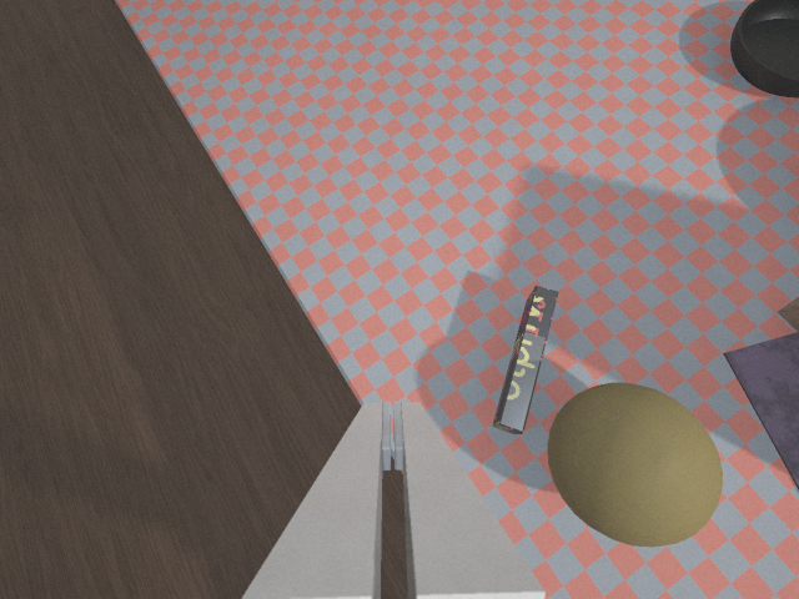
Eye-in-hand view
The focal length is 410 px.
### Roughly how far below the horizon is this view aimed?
About 70 deg

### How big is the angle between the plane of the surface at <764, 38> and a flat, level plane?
About 0 deg

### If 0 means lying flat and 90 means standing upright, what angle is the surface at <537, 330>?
About 0 deg

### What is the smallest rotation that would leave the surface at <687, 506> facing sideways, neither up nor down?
About 60 deg

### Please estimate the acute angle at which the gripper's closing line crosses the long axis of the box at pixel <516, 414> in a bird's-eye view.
About 69 deg

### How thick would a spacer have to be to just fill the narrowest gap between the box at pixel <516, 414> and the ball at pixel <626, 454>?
About 0.9 centimetres

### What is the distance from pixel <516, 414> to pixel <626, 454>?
About 4.4 centimetres

